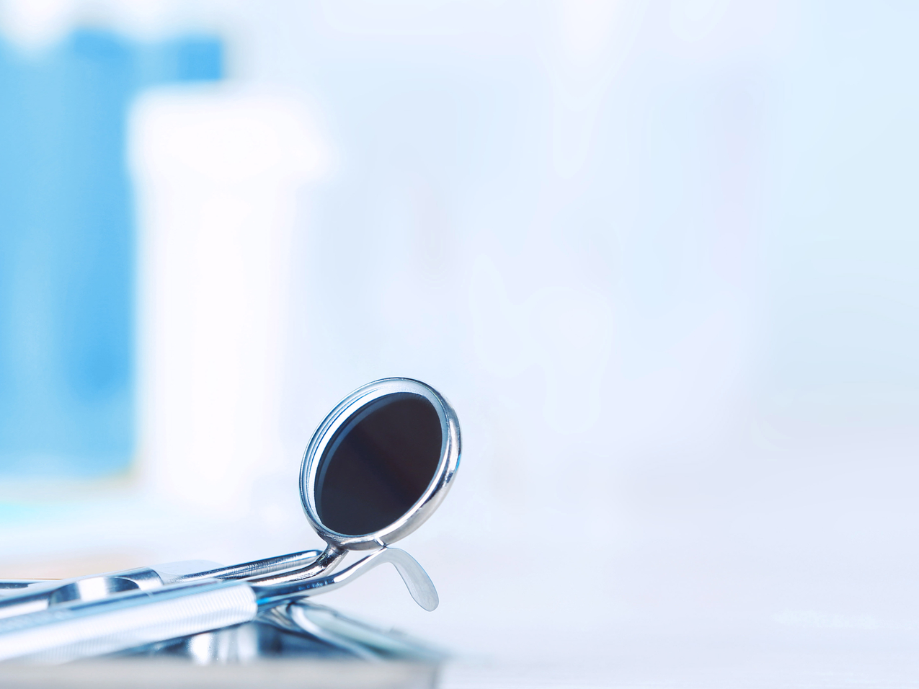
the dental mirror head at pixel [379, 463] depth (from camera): 25.9 cm
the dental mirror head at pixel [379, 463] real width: 2.6 cm
